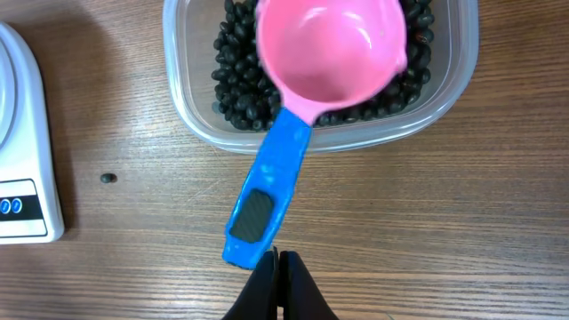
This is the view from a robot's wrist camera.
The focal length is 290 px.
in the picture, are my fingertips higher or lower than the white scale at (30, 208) lower
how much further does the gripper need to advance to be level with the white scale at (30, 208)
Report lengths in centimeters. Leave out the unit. 14.6
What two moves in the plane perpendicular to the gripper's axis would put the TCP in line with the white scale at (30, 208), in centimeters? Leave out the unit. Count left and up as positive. +23.1, -7.8
